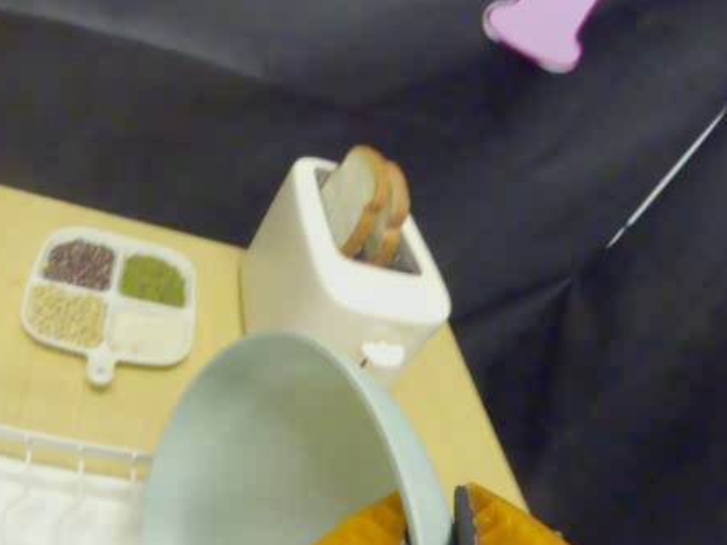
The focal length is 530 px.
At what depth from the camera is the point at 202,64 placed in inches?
21.26

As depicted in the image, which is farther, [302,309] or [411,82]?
[411,82]

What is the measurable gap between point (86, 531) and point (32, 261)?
1.034 ft

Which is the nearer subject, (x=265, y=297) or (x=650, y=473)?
(x=265, y=297)

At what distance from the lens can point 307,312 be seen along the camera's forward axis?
414 millimetres

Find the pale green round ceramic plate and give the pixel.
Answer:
(263, 471)

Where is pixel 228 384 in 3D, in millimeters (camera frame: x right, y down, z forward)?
(-62, 57, 229)

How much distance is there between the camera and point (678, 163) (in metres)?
0.787

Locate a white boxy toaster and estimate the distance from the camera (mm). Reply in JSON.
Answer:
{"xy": [337, 291], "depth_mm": 407}

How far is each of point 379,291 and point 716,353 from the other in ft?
1.768

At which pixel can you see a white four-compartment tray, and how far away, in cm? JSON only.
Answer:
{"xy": [110, 294], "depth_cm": 48.2}

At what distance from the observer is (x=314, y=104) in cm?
61.2

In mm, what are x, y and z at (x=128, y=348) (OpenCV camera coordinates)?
(-215, 76, 443)

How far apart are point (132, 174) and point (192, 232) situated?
12.7 cm

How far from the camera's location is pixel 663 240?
2.523ft

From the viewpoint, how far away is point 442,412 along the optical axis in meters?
0.562

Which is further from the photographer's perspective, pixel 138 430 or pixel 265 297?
pixel 265 297

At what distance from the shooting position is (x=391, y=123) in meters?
0.658

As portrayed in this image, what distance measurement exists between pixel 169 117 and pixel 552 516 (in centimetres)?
90.7

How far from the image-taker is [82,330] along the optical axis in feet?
1.416
